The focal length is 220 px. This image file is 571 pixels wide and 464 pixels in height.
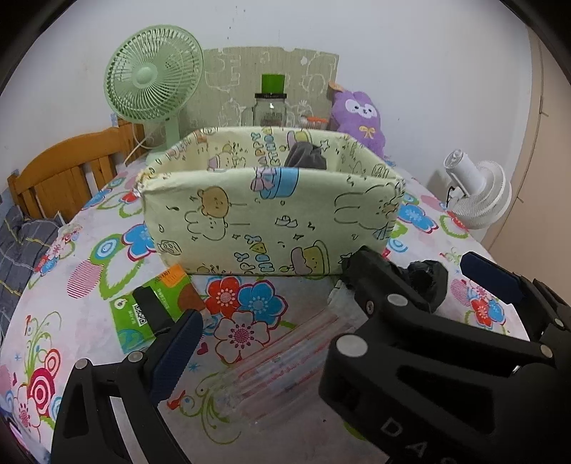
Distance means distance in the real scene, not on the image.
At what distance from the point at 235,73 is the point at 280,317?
0.61 meters

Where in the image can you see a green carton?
(127, 322)

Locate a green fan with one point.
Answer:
(153,75)

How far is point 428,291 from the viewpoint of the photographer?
15.2cm

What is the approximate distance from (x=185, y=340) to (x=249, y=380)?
2.50 inches

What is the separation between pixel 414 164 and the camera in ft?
2.18

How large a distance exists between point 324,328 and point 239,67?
0.63 meters

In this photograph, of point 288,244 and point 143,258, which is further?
point 143,258

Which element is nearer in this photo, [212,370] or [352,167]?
[212,370]

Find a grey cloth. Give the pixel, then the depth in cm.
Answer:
(307, 157), 21.3 cm

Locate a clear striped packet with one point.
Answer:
(285, 367)

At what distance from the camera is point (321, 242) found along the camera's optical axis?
16.8 centimetres

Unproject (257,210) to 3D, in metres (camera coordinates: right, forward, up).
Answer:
(-0.020, 0.142, 0.026)

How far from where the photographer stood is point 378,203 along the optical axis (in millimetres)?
144

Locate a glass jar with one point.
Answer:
(269, 107)

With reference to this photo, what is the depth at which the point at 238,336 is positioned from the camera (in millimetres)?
150

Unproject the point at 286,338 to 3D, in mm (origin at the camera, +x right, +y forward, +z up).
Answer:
(-1, 152, -65)

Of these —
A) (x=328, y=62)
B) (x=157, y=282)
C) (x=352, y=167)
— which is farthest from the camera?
(x=328, y=62)

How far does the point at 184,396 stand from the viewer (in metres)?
0.11

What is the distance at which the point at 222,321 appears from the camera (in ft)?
0.52

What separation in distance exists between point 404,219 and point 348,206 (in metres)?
0.19

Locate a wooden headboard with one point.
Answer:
(67, 167)

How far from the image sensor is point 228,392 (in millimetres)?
117
